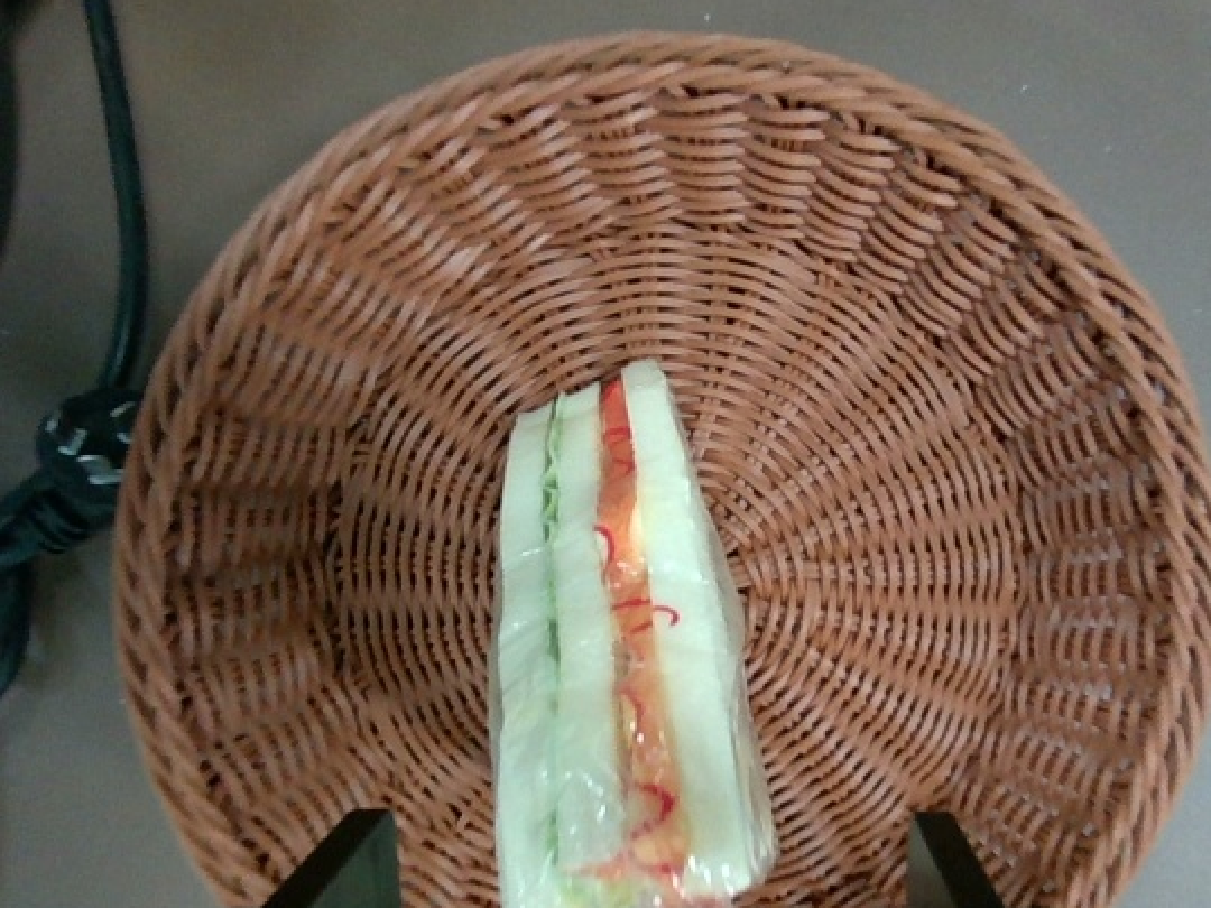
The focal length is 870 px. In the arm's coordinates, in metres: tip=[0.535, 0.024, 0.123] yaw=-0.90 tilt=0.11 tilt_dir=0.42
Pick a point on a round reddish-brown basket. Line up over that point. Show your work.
Round reddish-brown basket: at (934, 393)
Going straight down, the gripper lands at: (659, 822)
Gap right in the picture ≈ 0.081 m
Gap up in the picture ≈ 0.092 m
Picture right, in the arm's axes = (cos(yaw), sin(yaw)) = (cos(-0.90), sin(-0.90)) = (0.622, -0.783)
Picture up, in the arm's axes = (-sin(yaw), cos(yaw)) = (0.783, 0.622)
Move = gap right * picture right + gap up * picture up = 0.081 * (0.622, -0.783) + 0.092 * (0.783, 0.622) = (0.122, -0.006) m
New position = tip + move = (0.535, 0.024) + (0.122, -0.006) = (0.657, 0.018) m
Distance to move = sqrt(0.122^2 + (-0.006)^2) = 0.122 m
Already lined up (within 0.02 m)? 0.122 >= 0.02, so no
